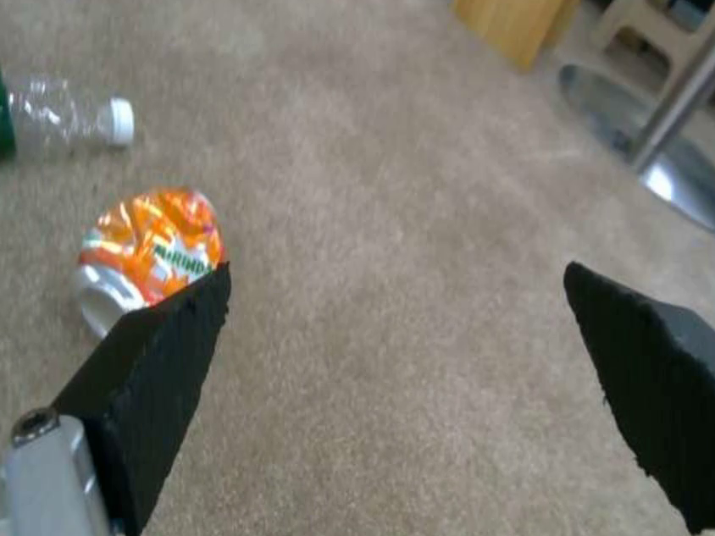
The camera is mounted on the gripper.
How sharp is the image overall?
The image is somewhat blurry and soft throughout.
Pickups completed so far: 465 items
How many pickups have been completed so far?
465 items
Of the point at (390, 156) and the small bottle seen at (40, 120), which sits deeper in the scene?
Of the point at (390, 156) and the small bottle seen at (40, 120), the more remote from the camera is the point at (390, 156).
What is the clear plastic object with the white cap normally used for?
Holding drinks
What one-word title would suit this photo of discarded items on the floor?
Litter
